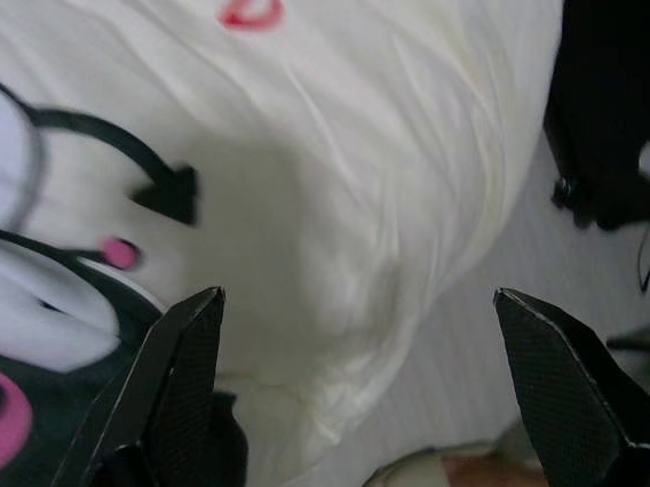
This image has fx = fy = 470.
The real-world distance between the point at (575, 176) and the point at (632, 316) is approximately 285 millimetres.
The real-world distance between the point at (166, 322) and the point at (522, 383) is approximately 74 millimetres.
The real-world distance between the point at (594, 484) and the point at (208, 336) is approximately 74 millimetres.
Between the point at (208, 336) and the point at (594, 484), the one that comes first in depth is the point at (594, 484).
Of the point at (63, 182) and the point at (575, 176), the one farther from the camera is the point at (575, 176).
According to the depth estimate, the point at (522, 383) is 98 millimetres from the camera.
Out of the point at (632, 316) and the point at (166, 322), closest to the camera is the point at (166, 322).
